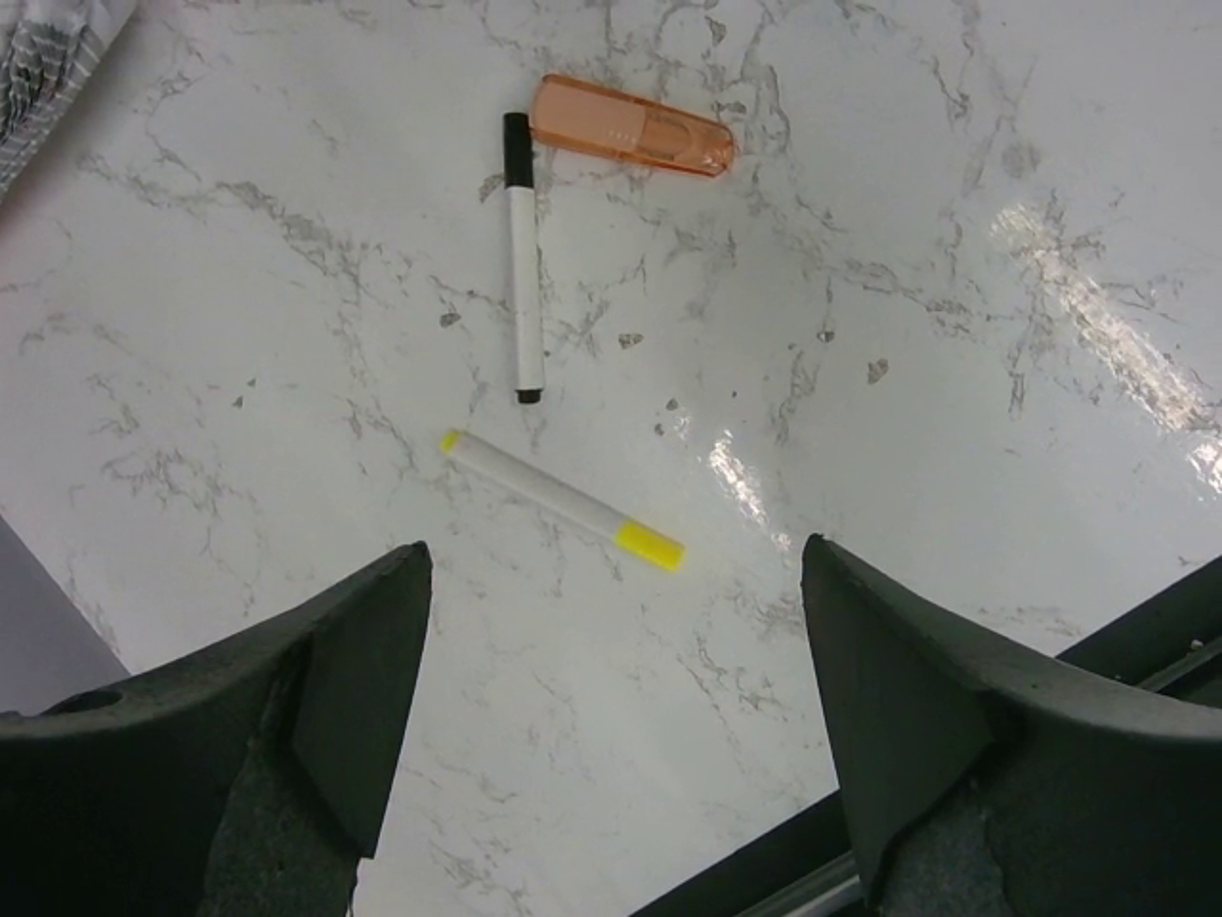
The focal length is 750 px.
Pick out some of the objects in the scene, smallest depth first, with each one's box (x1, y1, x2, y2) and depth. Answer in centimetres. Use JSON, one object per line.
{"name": "orange translucent plastic case", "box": [531, 75, 735, 178], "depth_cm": 30.2}
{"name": "black and white marker", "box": [504, 113, 544, 405], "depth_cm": 31.4}
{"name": "yellow marker", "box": [441, 430, 685, 571], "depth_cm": 34.3}

